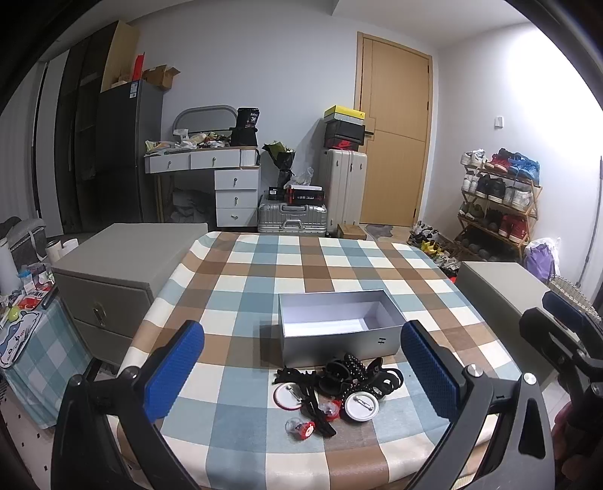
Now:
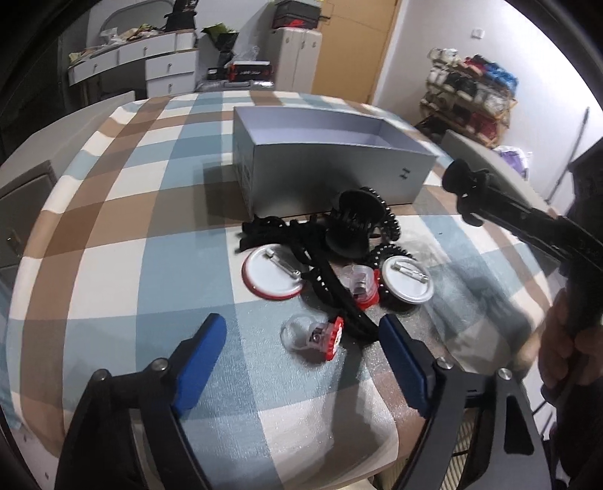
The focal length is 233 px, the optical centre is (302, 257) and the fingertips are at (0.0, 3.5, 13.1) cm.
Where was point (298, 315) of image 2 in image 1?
[295, 418]
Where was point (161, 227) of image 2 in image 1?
[233, 361]
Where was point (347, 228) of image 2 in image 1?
[330, 380]
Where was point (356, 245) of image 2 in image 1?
[335, 388]
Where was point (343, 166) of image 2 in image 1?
[339, 342]
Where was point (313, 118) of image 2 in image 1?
[334, 298]
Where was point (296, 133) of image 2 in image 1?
[319, 311]
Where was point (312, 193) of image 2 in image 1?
[320, 355]
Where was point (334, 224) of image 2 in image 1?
[324, 377]
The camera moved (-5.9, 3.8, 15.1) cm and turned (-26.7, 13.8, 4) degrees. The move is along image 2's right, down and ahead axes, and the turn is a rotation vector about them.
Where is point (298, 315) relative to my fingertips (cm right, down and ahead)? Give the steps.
Match in image 1: (295, 418)
Lens distortion: too large to triangulate
Estimated depth ≈ 13.3 cm
Right of the camera = (x − centre x) × depth / focal length = (298 − 302) × 13.3 / 233 = -0.2 cm
Down from the camera = (y − centre y) × depth / focal length = (315 − 257) × 13.3 / 233 = 3.3 cm
From the fingertips = (right, down, depth) − fingertips = (-0.2, 3.3, 13.3) − (0.0, 3.5, 13.1) = (-0.2, -0.2, 0.2) cm
Is that point where the fingertips would close? yes
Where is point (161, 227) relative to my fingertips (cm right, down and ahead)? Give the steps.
Match in image 1: (233, 361)
Lens distortion: too large to triangulate
Estimated depth ≈ 15.6 cm
Right of the camera ≈ -11.0 cm
Down from the camera ≈ -2.3 cm
From the fingertips = (right, down, depth) − fingertips = (-11.0, -2.3, 15.6) − (0.0, 3.5, 13.1) = (-11.0, -5.8, 2.5) cm
Is that point where the fingertips would close? no
